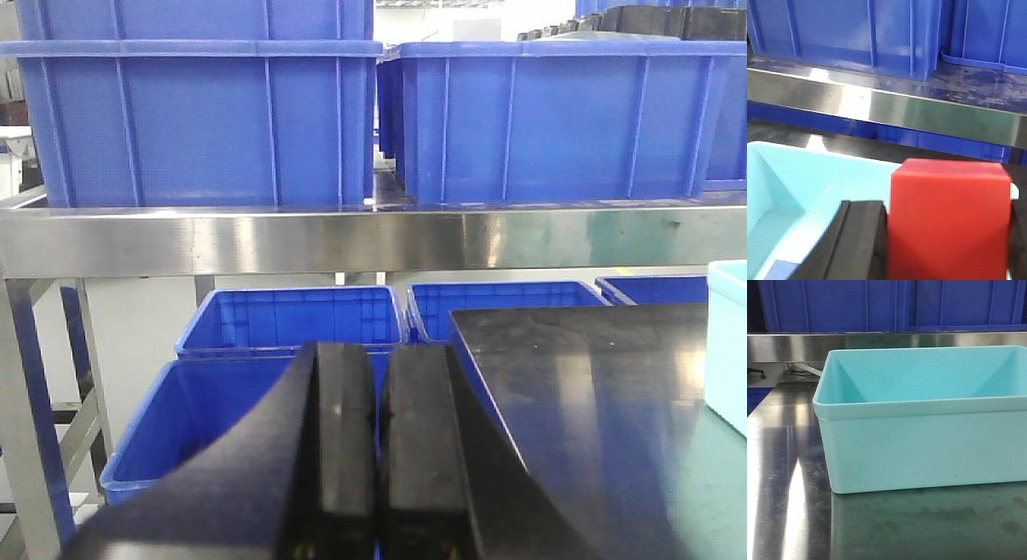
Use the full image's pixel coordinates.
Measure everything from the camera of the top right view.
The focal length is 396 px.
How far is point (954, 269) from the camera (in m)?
0.111
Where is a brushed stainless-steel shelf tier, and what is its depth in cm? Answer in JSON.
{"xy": [1009, 103], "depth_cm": 58.3}
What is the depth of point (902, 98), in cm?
58.1
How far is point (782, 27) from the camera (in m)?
0.642
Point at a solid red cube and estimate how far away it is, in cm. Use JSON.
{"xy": [949, 229], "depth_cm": 10.8}
